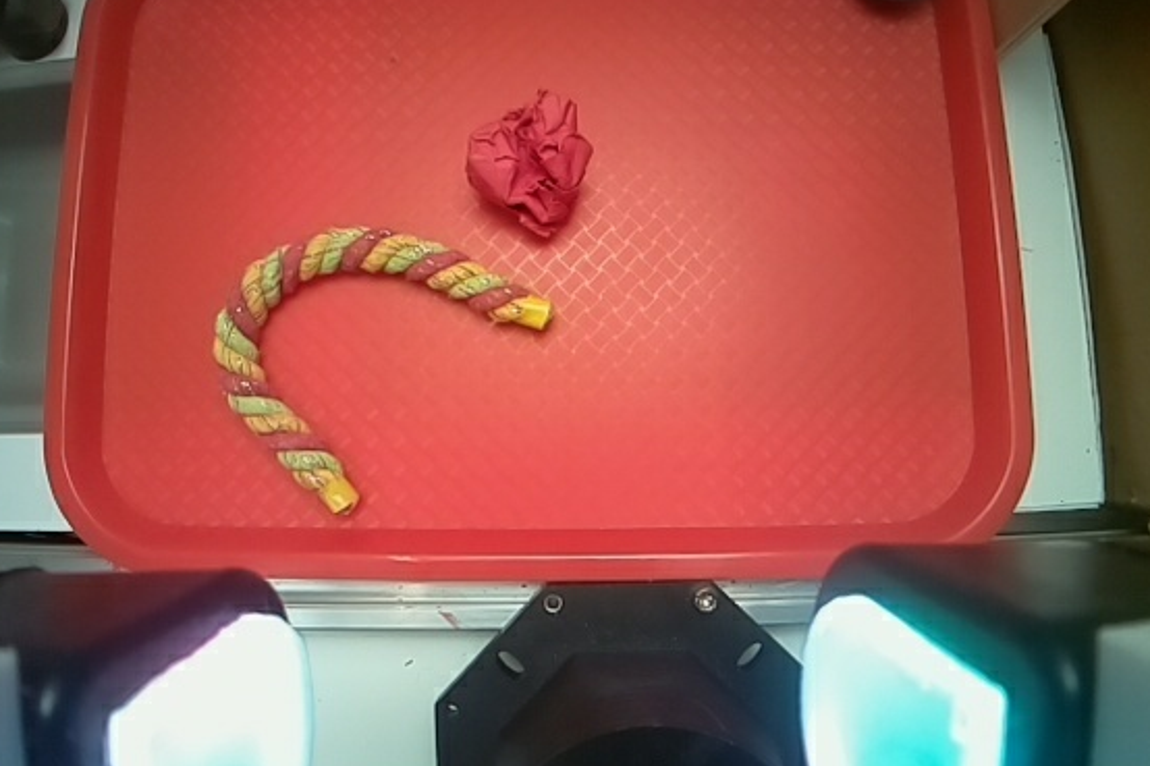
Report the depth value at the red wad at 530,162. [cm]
I'd estimate 26.6 centimeters.
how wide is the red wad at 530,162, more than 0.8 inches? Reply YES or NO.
YES
